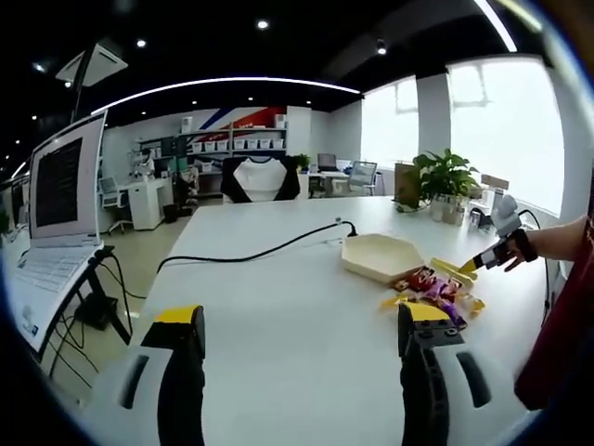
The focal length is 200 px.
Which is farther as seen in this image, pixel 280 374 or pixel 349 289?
pixel 349 289

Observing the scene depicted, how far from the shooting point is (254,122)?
14.676ft

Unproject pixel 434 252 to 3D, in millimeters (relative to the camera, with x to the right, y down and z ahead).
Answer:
(398, 94, 485)

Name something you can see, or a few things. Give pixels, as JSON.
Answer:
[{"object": "open laptop", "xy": [56, 209]}]

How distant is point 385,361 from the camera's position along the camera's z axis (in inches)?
7.38

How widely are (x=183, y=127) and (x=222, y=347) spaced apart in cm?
512.6

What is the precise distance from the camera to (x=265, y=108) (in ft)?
14.639

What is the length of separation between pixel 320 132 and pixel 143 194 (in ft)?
14.463

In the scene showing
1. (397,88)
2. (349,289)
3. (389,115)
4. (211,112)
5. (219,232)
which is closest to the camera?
(349,289)

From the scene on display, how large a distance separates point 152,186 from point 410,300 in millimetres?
3446

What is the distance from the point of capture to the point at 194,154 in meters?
4.080

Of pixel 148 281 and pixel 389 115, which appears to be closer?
pixel 148 281

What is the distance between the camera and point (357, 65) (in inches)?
99.60

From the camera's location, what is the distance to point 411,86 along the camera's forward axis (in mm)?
2291

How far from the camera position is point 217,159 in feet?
14.072

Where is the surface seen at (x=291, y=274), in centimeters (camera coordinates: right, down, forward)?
(-2.2, 11.2, 39.7)

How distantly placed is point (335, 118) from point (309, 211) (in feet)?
15.700

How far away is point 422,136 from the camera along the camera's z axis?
7.638ft
